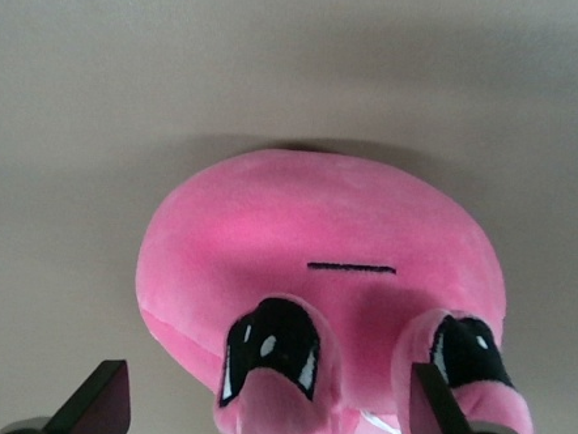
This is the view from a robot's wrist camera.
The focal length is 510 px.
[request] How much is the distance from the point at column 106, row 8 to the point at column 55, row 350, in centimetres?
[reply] about 24.2 centimetres
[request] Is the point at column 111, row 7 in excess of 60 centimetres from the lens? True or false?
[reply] false
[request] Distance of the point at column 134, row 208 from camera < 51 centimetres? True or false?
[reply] true
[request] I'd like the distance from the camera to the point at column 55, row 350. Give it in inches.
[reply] about 14.7 inches
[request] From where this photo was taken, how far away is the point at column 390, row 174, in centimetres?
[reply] about 25.6 centimetres
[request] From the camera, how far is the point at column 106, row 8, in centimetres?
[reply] about 28.1 centimetres
